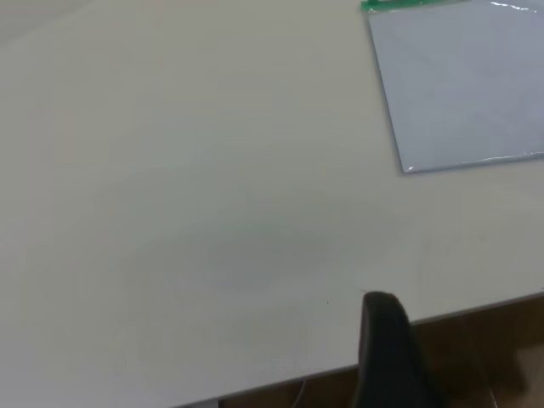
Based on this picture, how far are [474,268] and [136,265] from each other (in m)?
0.32

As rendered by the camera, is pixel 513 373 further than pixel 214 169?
Yes

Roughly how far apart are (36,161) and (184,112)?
0.17 m

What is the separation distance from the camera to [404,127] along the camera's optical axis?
540mm

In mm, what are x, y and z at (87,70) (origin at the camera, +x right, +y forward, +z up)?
(-221, 609, 162)

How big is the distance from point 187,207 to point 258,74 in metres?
0.18

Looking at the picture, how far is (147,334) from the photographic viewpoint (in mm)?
474

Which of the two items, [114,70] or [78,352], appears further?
[114,70]

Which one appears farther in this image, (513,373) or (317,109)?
(513,373)

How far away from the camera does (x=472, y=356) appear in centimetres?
126.0

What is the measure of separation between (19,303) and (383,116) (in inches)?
15.94

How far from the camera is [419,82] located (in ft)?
1.84

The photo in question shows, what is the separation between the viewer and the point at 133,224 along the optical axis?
1.709ft

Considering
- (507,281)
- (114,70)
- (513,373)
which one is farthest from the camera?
(513,373)

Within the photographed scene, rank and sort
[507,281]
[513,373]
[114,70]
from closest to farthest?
[507,281] < [114,70] < [513,373]

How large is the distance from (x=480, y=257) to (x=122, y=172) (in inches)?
14.32

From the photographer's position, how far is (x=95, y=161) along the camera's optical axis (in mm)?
555

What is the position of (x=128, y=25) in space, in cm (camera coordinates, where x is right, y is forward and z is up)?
(-18.0, 63.4, 22.3)

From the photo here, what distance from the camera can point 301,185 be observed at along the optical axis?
52.5cm

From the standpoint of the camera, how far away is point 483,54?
0.57 m

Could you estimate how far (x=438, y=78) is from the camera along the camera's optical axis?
0.56m

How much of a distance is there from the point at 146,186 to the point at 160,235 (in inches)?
2.29

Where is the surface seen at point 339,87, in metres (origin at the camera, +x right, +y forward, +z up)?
(0.068, 0.572, 0.135)
